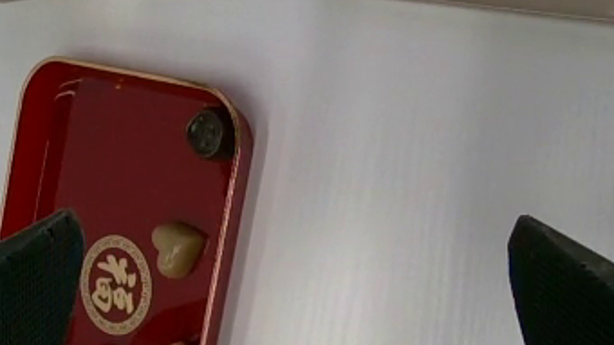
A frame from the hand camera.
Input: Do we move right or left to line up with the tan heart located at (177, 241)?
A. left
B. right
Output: A.
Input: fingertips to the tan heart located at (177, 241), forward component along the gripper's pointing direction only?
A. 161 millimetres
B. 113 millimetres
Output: B.
